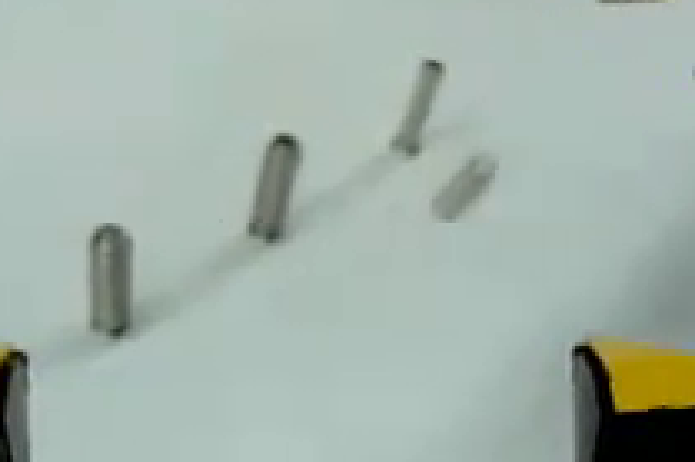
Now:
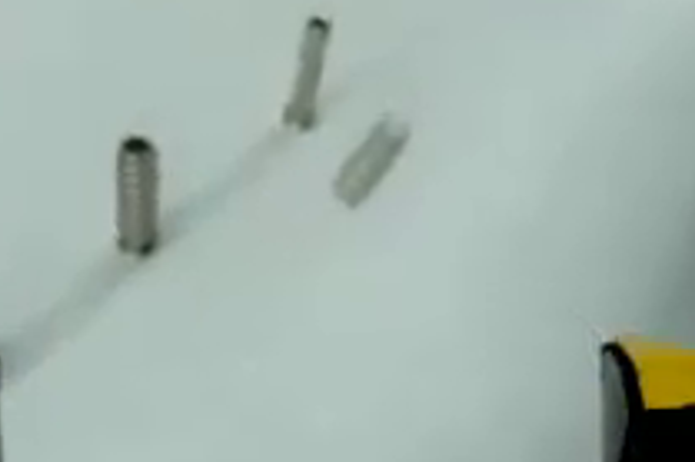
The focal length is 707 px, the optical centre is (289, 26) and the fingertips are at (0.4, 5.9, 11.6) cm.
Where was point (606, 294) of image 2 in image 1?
[654, 317]
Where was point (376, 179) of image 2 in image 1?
[467, 204]
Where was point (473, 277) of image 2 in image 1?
[544, 291]
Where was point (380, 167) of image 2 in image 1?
[471, 195]
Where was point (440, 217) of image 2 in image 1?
[519, 240]
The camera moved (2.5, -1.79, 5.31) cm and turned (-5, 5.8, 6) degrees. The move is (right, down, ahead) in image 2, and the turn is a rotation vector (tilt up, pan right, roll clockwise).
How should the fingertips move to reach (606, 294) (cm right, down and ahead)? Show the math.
Match in image 1: (654, 317)
Lens distortion: too large to triangulate
Estimated depth ≈ 27.9 cm
Right of the camera ≈ 14.3 cm
Down from the camera ≈ 12.1 cm
From the fingertips = (right, down, depth) - fingertips = (14.3, 12.1, 27.9) - (0.4, 5.9, 11.6) = (13.9, 6.2, 16.3) cm
Between the fingers? no
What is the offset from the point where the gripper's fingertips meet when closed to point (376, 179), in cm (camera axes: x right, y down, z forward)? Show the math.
Match in image 1: (467, 204)
Lens distortion: small
With the camera's turn undone = (467, 204) rotated by (5, -5.8, -6) degrees = (404, 122)
Disparity in y = 122 - 179 = -57 px
Pixels from centre = 122 - 26 = 96 px
Depth = (focal length · move down - pixels from centre · move ahead) / disparity = (707 · (-1.79) - 96 · 5.31) / (-57) = (-1265.53 - 509.76) / (-57) = -1775.29 / (-57) = 31.1 cm
Right of the camera ≈ 3.9 cm
Down from the camera ≈ 6.9 cm
From the fingertips = (right, down, depth) - fingertips = (3.9, 6.9, 31.1) - (0.4, 5.9, 11.6) = (3.5, 1.0, 19.5) cm
Between the fingers? no
